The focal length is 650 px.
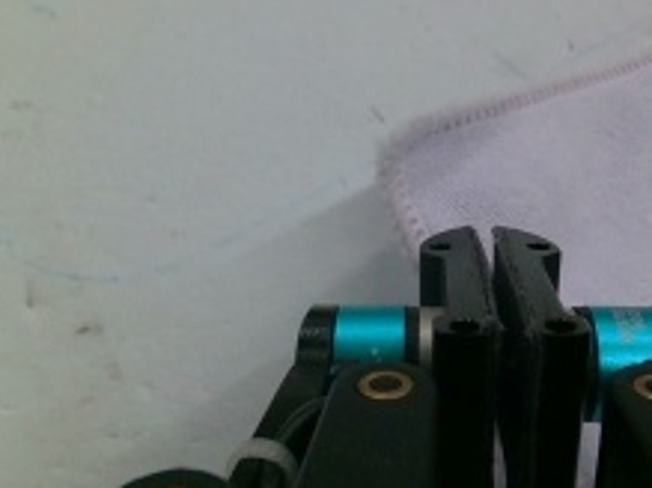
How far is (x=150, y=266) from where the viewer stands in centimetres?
14.4

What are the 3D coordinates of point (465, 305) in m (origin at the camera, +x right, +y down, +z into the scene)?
(0.019, 0.008, 0.085)

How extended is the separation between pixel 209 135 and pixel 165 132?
0.011 metres

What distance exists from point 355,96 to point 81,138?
0.220 feet

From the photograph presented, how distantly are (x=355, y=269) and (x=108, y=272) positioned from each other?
2.04 inches

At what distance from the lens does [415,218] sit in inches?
5.85

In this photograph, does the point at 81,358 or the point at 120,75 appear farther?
the point at 120,75

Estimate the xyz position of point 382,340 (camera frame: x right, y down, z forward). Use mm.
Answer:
(8, 13, 85)

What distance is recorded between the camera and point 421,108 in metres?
0.168

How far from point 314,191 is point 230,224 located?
0.021 meters

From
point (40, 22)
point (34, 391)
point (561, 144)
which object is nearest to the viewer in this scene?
point (34, 391)

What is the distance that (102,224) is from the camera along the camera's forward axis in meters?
0.150

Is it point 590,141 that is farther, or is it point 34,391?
point 590,141

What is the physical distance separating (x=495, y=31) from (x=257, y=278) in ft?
0.342

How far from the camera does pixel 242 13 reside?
0.188 metres

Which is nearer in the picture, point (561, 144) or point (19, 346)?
point (19, 346)

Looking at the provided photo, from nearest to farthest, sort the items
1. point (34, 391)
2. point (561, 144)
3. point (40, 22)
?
1. point (34, 391)
2. point (561, 144)
3. point (40, 22)

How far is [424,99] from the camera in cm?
17.0

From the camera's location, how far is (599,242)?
0.146 meters

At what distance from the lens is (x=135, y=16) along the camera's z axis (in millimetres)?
186

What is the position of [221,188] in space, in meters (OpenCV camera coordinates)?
(-0.023, -0.013, 0.155)

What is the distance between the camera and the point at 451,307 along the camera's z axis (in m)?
0.084
